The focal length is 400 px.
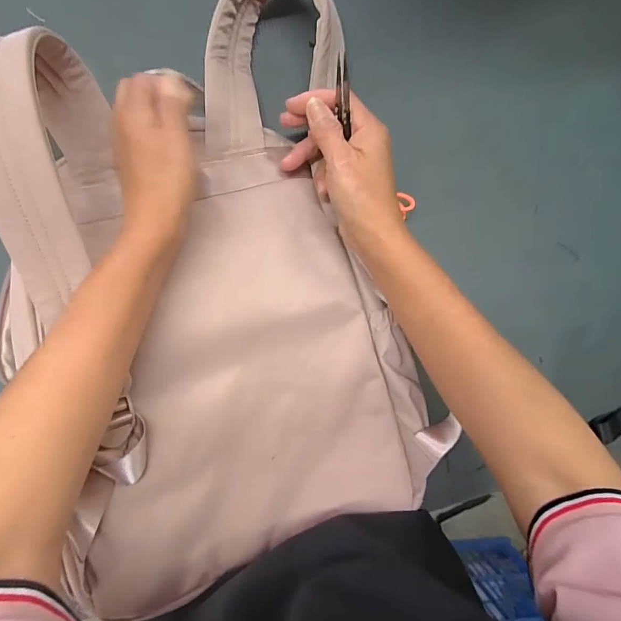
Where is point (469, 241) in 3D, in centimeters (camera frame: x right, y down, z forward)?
(19.2, -8.5, 52.4)

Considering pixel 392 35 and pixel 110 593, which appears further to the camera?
pixel 392 35

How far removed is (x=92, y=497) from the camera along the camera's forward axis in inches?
10.59

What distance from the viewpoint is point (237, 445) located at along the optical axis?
1.071 feet

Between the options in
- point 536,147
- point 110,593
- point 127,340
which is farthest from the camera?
point 536,147

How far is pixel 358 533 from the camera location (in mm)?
254

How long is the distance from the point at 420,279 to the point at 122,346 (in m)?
0.20

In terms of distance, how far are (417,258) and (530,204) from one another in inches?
10.48

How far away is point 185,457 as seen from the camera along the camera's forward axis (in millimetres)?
312

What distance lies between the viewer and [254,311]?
32.0cm

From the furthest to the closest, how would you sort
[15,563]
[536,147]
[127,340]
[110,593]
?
[536,147], [110,593], [127,340], [15,563]

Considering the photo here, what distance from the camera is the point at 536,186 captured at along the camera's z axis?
18.67 inches

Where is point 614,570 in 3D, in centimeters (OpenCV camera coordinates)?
(14.2, 12.4, 21.2)

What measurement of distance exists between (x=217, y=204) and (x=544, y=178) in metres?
0.37

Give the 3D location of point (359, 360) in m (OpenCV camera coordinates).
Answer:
(0.038, 0.043, 0.345)

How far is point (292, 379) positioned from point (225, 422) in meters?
0.07

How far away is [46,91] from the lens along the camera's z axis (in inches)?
9.97

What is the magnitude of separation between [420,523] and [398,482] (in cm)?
3.2

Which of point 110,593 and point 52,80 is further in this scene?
point 110,593

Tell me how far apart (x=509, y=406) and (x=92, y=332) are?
0.26 m

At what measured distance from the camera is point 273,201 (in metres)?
0.32

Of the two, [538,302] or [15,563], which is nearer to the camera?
[15,563]

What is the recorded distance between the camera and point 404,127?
51.6cm
